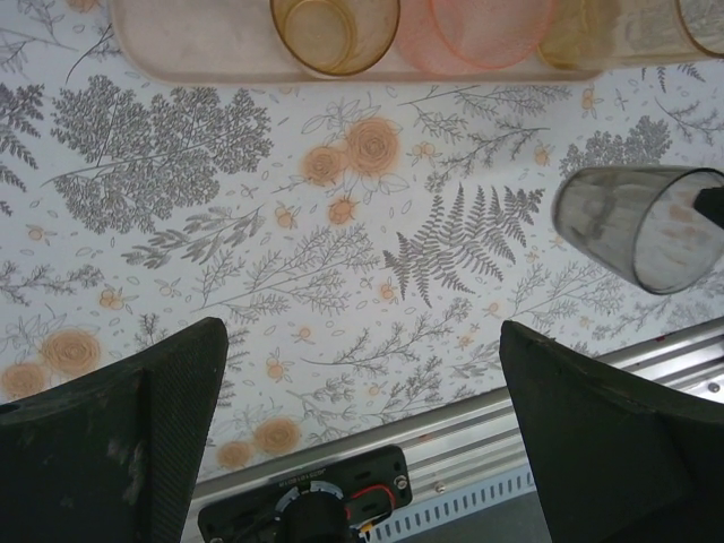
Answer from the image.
The estimated depth of the orange tumbler at (335, 31) from the camera is 12.4 inches.
Comparing how far point (27, 221) and the held grey tumbler at (638, 227) are from the camera, the nearer is the held grey tumbler at (638, 227).
Looking through the camera, point (92, 377) is about 3.7 inches away.
Point (65, 398) has a depth from the camera of 3.1 inches.
